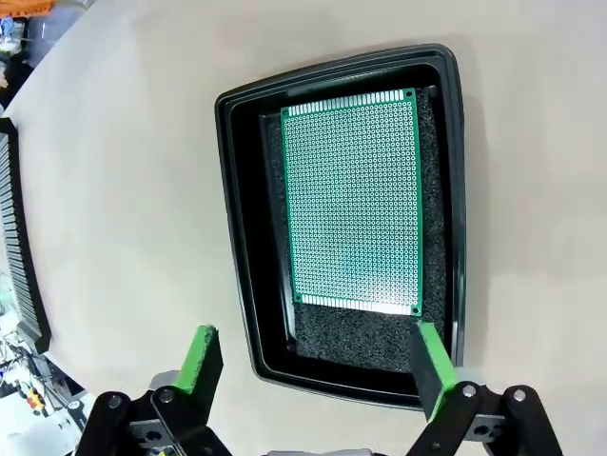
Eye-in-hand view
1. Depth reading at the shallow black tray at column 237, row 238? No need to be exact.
about 8 in
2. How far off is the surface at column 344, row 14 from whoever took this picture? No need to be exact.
about 7 in
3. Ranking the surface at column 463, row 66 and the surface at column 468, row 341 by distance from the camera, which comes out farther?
the surface at column 468, row 341
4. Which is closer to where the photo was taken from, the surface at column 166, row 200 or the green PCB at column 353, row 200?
the green PCB at column 353, row 200
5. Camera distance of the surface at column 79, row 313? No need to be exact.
about 17 in
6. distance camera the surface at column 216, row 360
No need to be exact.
about 5 in
